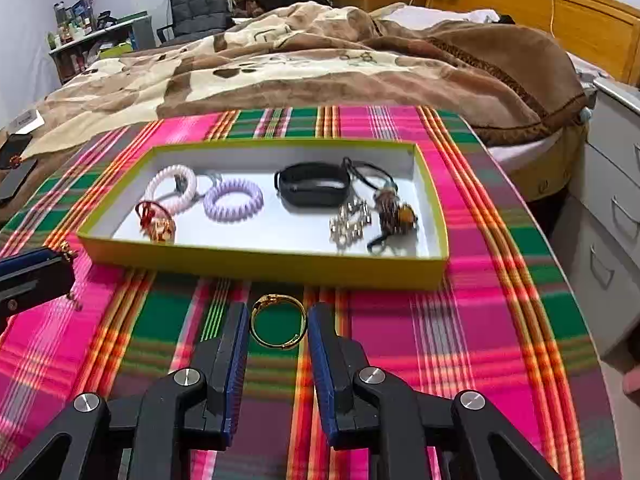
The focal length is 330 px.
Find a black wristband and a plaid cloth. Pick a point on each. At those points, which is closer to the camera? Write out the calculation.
Black wristband: at (309, 185), depth ~ 28.8 cm
Plaid cloth: at (504, 331), depth ~ 17.1 cm
Depths: 17.1 < 28.8
Closer: plaid cloth
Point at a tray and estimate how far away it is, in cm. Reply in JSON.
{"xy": [273, 231], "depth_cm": 26.5}
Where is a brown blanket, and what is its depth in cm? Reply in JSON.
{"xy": [510, 80], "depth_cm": 60.5}
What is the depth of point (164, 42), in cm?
207.4
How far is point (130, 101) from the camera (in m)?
0.785
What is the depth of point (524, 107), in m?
0.545
